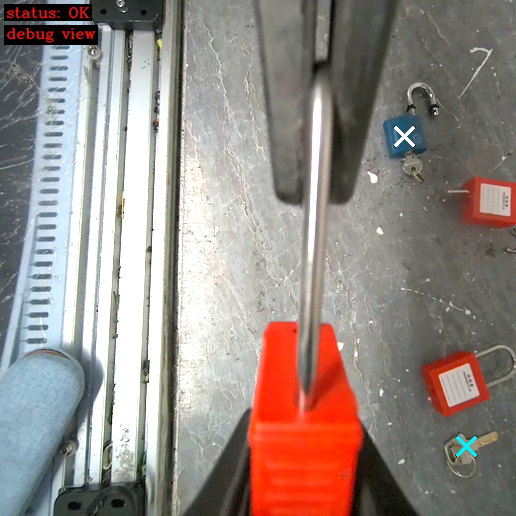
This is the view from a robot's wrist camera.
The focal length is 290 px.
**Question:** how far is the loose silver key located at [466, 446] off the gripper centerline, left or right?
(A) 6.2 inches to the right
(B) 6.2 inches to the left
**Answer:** A

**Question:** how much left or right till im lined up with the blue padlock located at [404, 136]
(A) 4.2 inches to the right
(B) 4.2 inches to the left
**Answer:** A

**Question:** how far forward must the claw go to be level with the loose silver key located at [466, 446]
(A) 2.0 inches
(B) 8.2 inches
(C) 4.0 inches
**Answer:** C

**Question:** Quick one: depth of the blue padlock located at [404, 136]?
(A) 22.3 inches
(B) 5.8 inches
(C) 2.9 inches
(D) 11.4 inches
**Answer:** D

